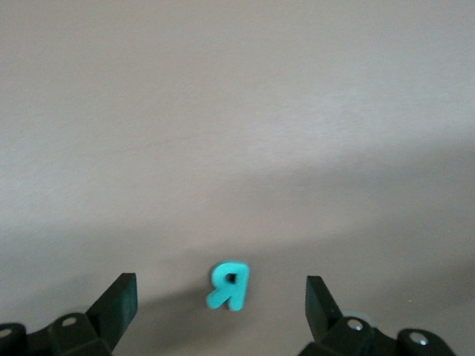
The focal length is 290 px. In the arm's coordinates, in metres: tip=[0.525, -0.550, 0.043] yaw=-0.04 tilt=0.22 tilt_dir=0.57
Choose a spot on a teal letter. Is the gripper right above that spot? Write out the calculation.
Teal letter: at (228, 286)
Where the gripper would land: (215, 270)
Offset right in the image: about 0.010 m
Offset up in the image: about -0.013 m
Image right, in the arm's axes = (cos(yaw), sin(yaw)) = (cos(-0.04), sin(-0.04)) = (0.999, -0.040)
Image up, in the arm's axes = (-sin(yaw), cos(yaw)) = (0.040, 0.999)
Move = offset right * image right + offset up * image up = 0.010 * (0.999, -0.040) + (-0.013) * (0.040, 0.999) = (0.009, -0.013) m
New position = tip + move = (0.525, -0.550) + (0.009, -0.013) = (0.534, -0.563) m
Length of the move = sqrt(0.009^2 + (-0.013)^2) = 0.016 m
Lined up (within 0.02 m)? 0.016 < 0.02, so yes
